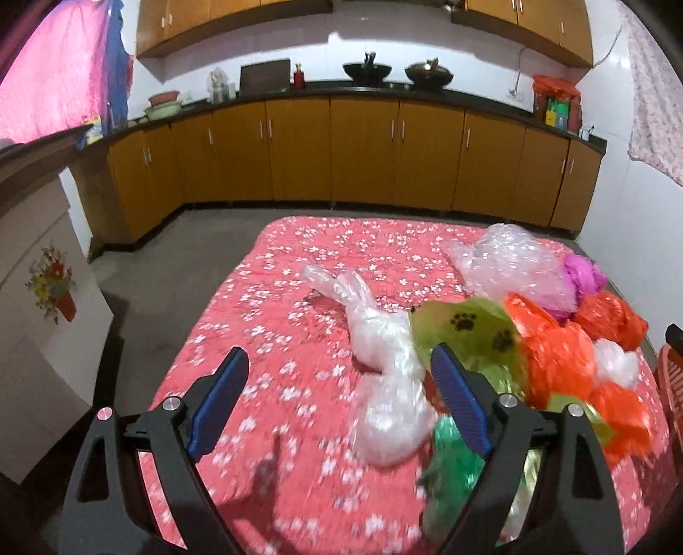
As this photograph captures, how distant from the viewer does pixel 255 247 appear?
13.49 inches

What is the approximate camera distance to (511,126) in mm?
1108

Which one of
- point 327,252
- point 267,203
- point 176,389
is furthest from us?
point 267,203

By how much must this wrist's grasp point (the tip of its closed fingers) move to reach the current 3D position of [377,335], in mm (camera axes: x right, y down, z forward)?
(25, 4, 45)

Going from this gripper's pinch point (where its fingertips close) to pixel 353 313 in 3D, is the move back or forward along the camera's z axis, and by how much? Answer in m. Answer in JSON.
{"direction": "forward", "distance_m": 0.070}

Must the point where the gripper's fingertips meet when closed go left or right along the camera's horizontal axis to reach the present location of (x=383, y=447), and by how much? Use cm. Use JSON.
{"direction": "right", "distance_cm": 2.3}

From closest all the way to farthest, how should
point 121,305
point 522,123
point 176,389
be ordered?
point 176,389
point 121,305
point 522,123

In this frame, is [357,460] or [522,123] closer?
[357,460]

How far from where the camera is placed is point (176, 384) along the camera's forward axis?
17.4 cm

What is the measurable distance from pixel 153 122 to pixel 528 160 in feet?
7.81

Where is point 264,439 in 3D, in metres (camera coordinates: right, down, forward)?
(-0.051, 0.108, 0.147)

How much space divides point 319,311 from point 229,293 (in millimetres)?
104

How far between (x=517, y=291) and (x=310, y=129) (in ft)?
4.81

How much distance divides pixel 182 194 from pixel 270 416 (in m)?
1.99

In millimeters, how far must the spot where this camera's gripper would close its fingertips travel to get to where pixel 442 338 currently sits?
71

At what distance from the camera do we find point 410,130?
1261 mm

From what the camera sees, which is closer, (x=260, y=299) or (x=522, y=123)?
(x=260, y=299)

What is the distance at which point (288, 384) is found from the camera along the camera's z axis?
184 mm

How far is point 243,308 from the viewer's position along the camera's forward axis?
0.816 ft

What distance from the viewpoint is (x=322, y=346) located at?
0.21 meters

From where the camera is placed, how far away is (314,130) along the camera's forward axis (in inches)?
52.16

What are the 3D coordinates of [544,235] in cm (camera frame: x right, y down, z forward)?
(143.7, -30.3, 144.4)

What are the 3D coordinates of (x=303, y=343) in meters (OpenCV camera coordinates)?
(-0.032, 0.055, 0.216)

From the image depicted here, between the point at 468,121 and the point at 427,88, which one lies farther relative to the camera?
the point at 427,88

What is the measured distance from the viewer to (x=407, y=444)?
0.404ft

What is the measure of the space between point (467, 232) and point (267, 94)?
1.43 m

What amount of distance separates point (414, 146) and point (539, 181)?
878 millimetres
